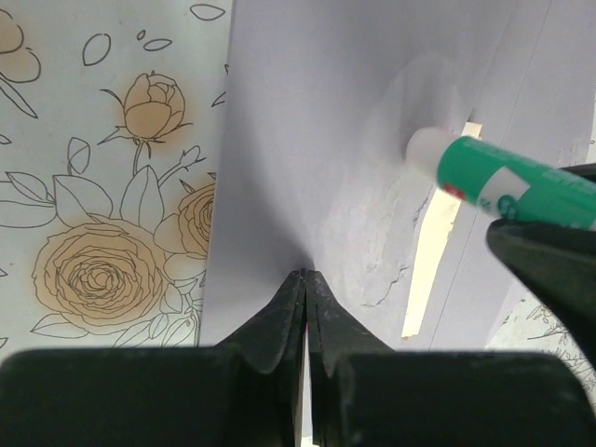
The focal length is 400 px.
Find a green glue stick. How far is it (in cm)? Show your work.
Position in the image: (517, 188)
Edges: (536, 221), (555, 168)
Span in the image = sqrt((555 - 536)^2 + (221 - 168)^2) = 56 px
Actual span ≈ 1.5 cm
Distance from the camera = focal length * actual span / span in the image = 400 * 1.5 / 56 = 10.7 cm
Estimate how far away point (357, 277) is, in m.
0.162
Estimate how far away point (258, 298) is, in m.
0.151
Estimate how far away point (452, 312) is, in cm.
19.0
